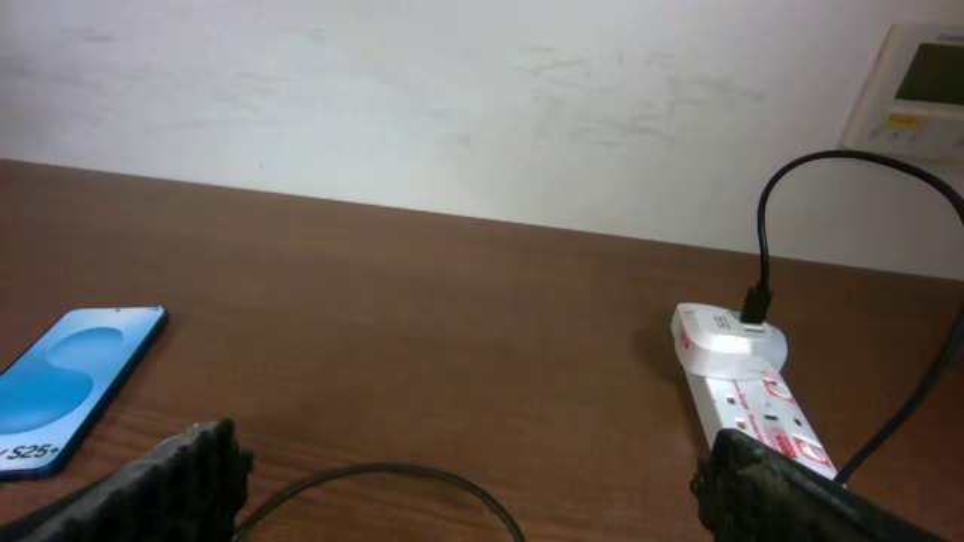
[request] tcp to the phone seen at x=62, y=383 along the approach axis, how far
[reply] 18.4 centimetres
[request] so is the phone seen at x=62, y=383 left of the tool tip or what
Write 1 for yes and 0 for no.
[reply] 1
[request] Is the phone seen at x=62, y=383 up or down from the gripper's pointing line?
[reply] down
